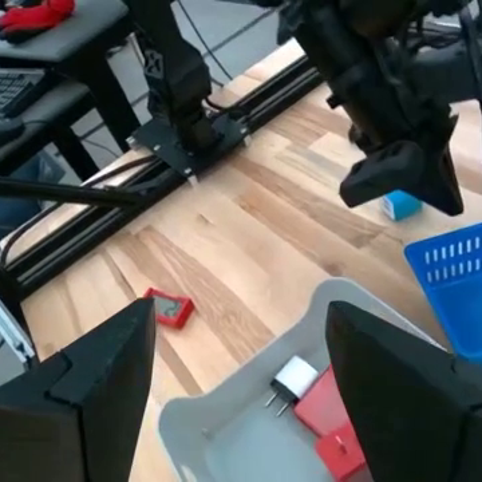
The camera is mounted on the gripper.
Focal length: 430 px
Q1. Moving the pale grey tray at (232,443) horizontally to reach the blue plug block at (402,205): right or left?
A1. Right.

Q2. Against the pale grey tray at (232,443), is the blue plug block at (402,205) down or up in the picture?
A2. Up.

